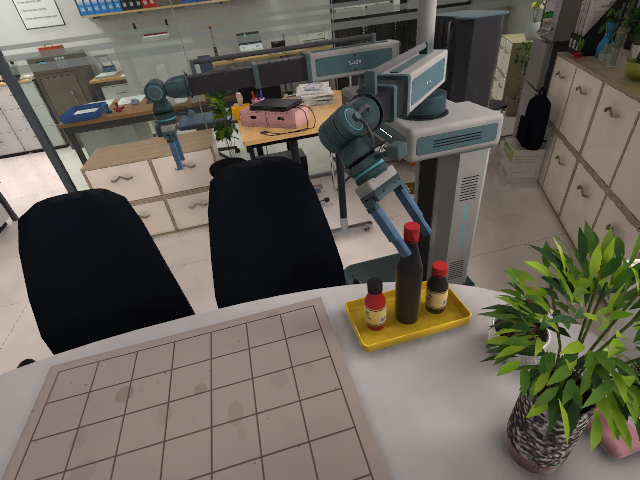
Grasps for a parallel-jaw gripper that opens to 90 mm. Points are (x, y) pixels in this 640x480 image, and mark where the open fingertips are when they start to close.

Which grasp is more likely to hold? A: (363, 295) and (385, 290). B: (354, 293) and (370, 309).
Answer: A

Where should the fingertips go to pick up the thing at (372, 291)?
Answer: [[361, 285], [388, 303]]

